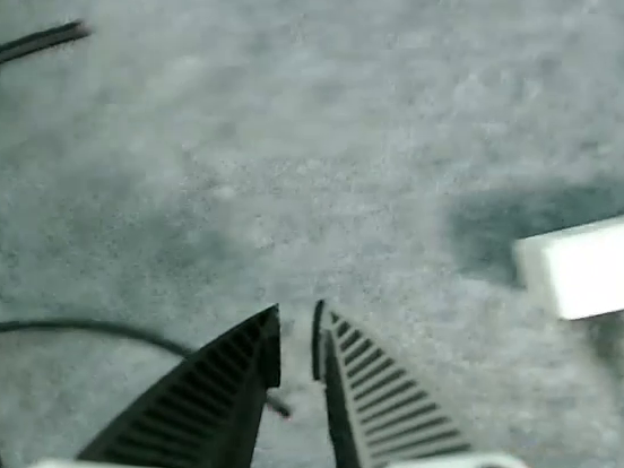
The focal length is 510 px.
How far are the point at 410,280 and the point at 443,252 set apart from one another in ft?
0.046

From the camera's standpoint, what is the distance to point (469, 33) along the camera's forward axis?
0.146 metres

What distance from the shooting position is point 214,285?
0.181 meters

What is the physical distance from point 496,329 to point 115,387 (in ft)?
0.474

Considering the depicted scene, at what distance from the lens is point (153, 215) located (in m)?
0.179

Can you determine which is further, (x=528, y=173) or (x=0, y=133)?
(x=0, y=133)

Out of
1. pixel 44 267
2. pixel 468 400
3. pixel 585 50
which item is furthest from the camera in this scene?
pixel 44 267

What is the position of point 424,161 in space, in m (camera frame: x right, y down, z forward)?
(0.034, -0.022, 0.157)

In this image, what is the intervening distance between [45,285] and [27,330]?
0.023 meters

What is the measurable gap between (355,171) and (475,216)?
0.039 m

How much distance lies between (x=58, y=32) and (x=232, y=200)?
7.8 cm

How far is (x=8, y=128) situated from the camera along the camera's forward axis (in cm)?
18.1

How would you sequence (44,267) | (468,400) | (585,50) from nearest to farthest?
(585,50), (468,400), (44,267)

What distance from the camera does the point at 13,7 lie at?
170 millimetres

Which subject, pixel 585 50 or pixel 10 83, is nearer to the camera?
pixel 585 50

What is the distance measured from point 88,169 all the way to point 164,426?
0.119m

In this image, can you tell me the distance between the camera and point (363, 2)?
0.149 m

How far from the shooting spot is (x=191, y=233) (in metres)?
0.177

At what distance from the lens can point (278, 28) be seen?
0.155m

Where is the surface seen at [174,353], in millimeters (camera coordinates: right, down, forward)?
(-51, 44, 188)

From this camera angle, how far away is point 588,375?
0.164 meters

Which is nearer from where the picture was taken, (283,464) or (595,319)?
(595,319)

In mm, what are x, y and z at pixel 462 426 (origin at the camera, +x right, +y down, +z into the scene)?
(25, 33, 86)
